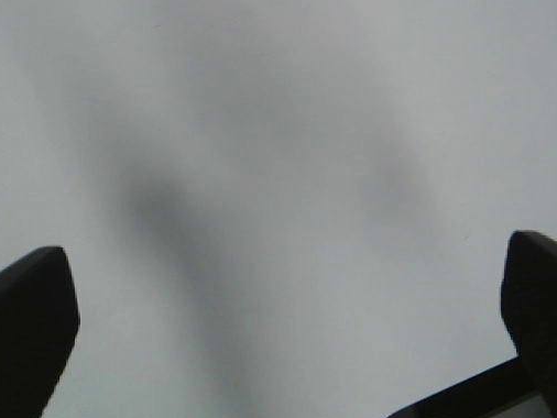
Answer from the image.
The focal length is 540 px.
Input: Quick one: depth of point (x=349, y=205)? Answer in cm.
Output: Around 27.1 cm
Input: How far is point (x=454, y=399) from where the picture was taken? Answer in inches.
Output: Around 11.3 in
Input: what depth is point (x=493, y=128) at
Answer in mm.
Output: Around 278 mm
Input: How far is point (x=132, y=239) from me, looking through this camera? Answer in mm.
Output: Around 259 mm
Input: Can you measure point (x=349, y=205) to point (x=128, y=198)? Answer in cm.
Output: Around 10.7 cm
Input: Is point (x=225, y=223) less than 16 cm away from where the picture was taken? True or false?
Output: False
